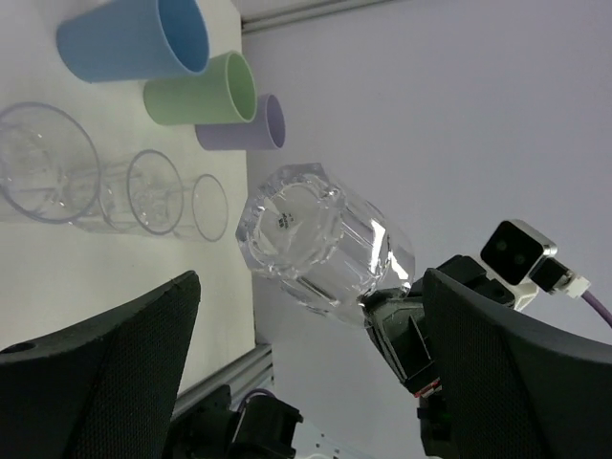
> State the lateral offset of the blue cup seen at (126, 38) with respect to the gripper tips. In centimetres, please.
For the blue cup seen at (126, 38): 16.5 cm left.
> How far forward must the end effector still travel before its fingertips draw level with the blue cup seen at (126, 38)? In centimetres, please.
I'd say 26.7 cm.
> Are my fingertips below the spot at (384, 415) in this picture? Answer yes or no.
No.
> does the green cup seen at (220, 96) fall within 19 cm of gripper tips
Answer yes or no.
no
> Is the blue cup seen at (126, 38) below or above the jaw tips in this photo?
The blue cup seen at (126, 38) appears above the jaw tips in the photo.
